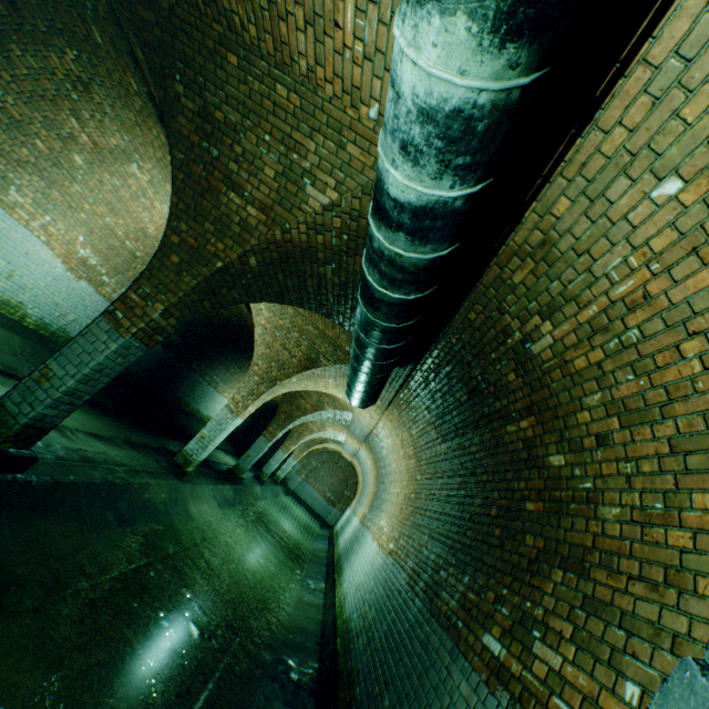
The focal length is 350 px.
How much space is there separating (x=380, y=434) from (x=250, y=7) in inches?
403

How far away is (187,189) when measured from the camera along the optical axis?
167 inches

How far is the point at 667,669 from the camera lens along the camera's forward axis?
158 centimetres

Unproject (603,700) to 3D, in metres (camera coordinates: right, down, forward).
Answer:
(1.23, 1.71, 1.75)

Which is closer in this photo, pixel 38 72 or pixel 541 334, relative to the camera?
pixel 541 334

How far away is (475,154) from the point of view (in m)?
1.54

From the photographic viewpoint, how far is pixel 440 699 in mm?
2846

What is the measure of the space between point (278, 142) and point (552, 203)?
2608mm

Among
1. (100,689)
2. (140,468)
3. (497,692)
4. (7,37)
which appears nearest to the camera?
(497,692)

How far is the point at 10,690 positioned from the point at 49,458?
2.78m

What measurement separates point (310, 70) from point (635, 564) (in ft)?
13.3

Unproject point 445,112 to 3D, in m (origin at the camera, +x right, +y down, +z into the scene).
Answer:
(0.35, -0.94, 1.38)

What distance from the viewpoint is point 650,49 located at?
5.13ft

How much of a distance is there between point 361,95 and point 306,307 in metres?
3.23

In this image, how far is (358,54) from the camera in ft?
8.18

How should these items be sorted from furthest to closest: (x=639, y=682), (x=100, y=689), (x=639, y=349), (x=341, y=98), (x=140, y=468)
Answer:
1. (x=140, y=468)
2. (x=100, y=689)
3. (x=341, y=98)
4. (x=639, y=349)
5. (x=639, y=682)

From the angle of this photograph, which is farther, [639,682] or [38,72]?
[38,72]

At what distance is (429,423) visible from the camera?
21.2ft

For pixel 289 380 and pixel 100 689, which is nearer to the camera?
pixel 100 689

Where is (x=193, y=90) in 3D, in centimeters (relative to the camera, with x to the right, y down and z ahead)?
(-172, -281, 377)

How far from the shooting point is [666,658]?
5.26 ft

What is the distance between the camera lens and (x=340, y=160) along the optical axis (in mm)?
3229

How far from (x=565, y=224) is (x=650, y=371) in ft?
3.45
